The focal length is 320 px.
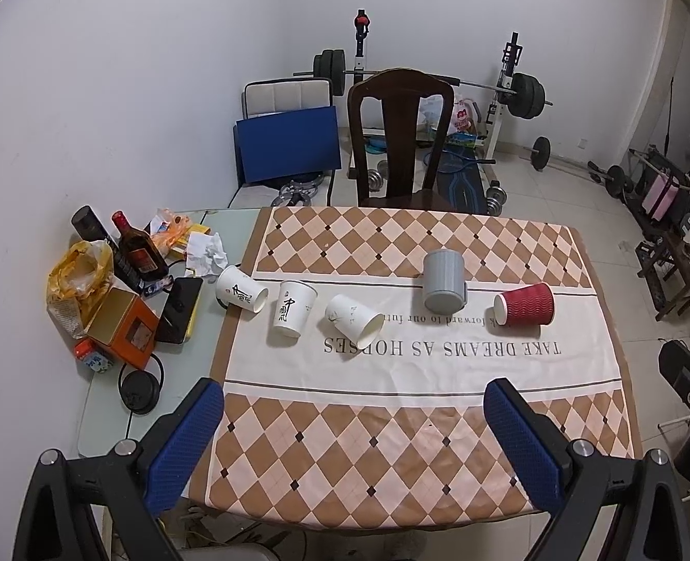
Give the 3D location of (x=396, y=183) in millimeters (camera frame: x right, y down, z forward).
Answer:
(207, -397, 1234)

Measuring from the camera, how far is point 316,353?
1.791ft

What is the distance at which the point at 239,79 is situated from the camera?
112.6 centimetres

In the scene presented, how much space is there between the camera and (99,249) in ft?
1.46

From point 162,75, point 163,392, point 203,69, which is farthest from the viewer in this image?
point 203,69

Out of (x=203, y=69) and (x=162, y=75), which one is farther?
(x=203, y=69)

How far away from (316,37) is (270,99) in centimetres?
99.6

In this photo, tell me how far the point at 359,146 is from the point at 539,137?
79.49 inches

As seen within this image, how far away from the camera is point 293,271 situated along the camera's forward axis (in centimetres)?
65.6

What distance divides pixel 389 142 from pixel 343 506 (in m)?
1.15

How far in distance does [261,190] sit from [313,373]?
1003 mm

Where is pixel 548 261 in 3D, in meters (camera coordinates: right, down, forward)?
(0.499, -0.049, 0.658)

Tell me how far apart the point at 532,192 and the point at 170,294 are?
2312 millimetres

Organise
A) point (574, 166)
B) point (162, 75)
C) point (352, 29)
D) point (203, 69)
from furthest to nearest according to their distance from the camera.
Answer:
point (574, 166) → point (352, 29) → point (203, 69) → point (162, 75)

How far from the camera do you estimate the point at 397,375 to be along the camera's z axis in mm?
517

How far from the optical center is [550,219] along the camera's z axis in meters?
1.78

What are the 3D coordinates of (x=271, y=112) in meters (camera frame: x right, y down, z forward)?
(-0.332, -0.753, 1.252)

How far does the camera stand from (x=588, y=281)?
0.62 metres

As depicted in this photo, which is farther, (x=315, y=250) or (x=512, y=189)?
(x=512, y=189)

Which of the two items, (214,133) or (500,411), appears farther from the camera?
(214,133)

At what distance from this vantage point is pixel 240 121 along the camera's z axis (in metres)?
1.17

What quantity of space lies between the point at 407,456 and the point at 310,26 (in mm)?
2360

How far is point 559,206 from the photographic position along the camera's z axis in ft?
6.16
